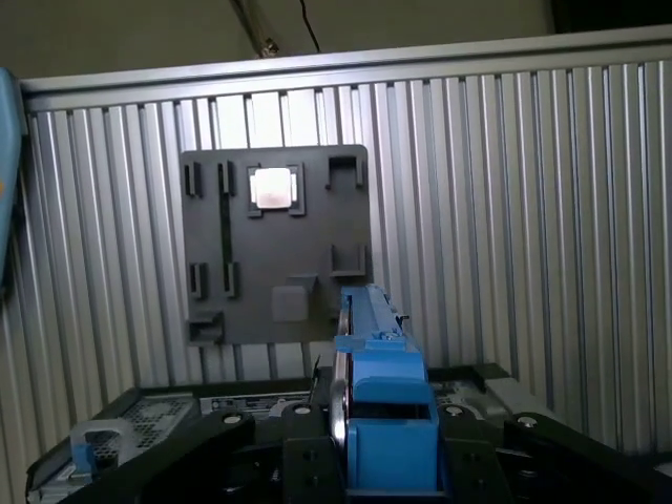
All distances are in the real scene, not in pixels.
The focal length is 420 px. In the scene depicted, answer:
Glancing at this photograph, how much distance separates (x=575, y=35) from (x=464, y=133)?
16.2 cm

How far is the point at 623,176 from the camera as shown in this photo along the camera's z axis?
467 mm

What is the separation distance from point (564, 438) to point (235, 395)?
0.403 metres

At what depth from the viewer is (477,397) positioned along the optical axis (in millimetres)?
411

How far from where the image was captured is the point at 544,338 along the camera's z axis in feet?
1.543

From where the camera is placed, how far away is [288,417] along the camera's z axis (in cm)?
10.9

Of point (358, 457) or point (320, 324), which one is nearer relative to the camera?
point (358, 457)

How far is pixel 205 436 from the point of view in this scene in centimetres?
9.9

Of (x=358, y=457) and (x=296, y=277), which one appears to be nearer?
(x=358, y=457)

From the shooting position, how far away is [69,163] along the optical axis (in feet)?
1.528

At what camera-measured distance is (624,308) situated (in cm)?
47.0

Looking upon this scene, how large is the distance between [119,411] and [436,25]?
1.323m

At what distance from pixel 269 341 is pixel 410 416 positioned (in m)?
0.364

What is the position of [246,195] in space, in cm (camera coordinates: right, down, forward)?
(-9.8, -6.8, 45.5)

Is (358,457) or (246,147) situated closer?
(358,457)

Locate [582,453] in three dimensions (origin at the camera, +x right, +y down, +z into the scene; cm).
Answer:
(5.7, 4.5, 9.5)

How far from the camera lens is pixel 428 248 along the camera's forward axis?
468 millimetres

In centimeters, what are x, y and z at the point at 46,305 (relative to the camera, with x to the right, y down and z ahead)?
(-32.6, 5.3, 46.5)

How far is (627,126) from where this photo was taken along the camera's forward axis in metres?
0.466

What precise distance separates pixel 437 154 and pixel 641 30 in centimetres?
26.3

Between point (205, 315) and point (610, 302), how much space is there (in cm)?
45.2
